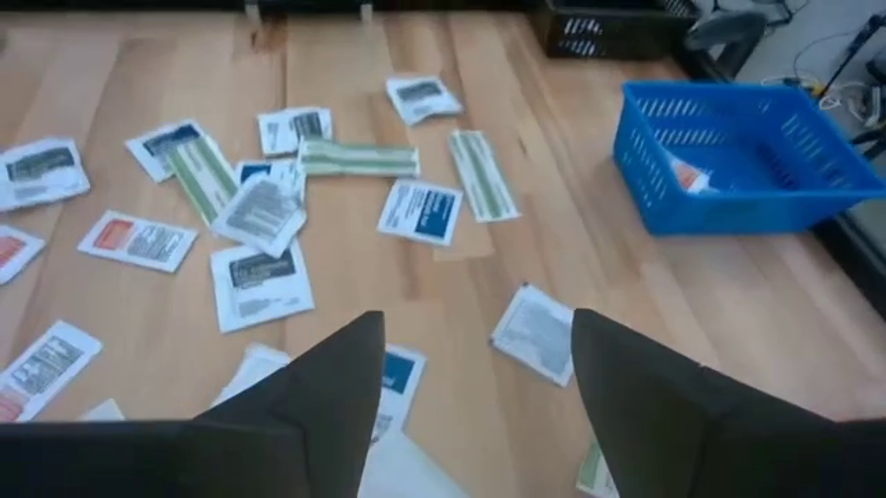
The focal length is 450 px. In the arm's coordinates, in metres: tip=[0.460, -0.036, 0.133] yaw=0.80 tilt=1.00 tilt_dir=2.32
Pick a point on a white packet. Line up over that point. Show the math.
White packet: pixel (136, 241)
Going straight down, the gripper lands at: (434, 456)
Error right in the picture: about -0.187 m
Error up in the picture: about 0.117 m
Picture right, in the arm's axes = (cos(yaw), sin(yaw)) = (cos(0.80), sin(0.80)) = (0.697, 0.717)
Picture up, in the arm's axes = (-sin(yaw), cos(yaw)) = (-0.717, 0.697)
Move = error right * picture right + error up * picture up = -0.187 * (0.697, 0.717) + 0.117 * (-0.717, 0.697) = (-0.214, -0.053) m
Target = tip + move = (0.460, -0.036) + (-0.214, -0.053) = (0.246, -0.089) m
Distance to move = sqrt((-0.214)^2 + (-0.053)^2) = 0.220 m
Lined up already (within 0.02 m)? 0.220 >= 0.02, so no
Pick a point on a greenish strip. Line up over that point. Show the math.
Greenish strip: pixel (195, 192)
Going straight down, the gripper lands at: (434, 456)
Error right in the picture: about -0.163 m
Error up in the picture: about 0.158 m
Picture right, in the arm's axes = (cos(yaw), sin(yaw)) = (cos(0.80), sin(0.80)) = (0.697, 0.717)
Picture up, in the arm's axes = (-sin(yaw), cos(yaw)) = (-0.717, 0.697)
Move = error right * picture right + error up * picture up = -0.163 * (0.697, 0.717) + 0.158 * (-0.717, 0.697) = (-0.227, -0.007) m
Target = tip + move = (0.460, -0.036) + (-0.227, -0.007) = (0.233, -0.043) m
Distance to move = sqrt((-0.227)^2 + (-0.007)^2) = 0.227 m
Lined up already (within 0.02 m)? 0.227 >= 0.02, so no
